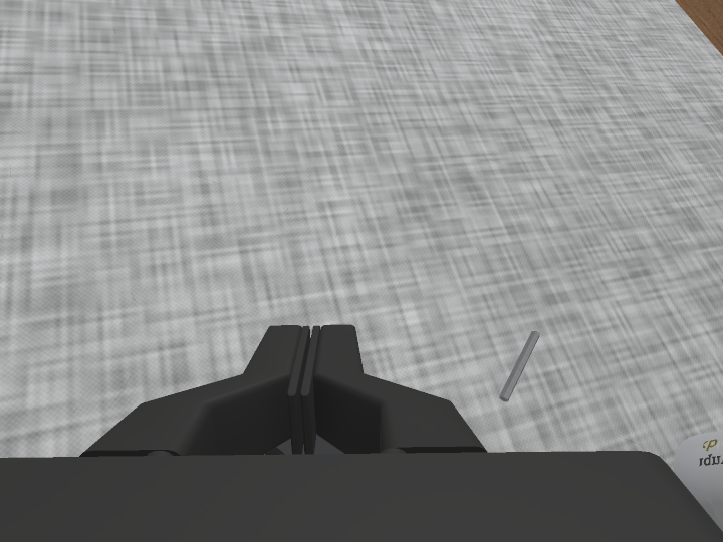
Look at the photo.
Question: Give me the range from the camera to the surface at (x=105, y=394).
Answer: about 18 cm

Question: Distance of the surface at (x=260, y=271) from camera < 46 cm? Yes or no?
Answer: yes

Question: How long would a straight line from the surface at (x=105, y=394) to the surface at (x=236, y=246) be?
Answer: about 9 cm

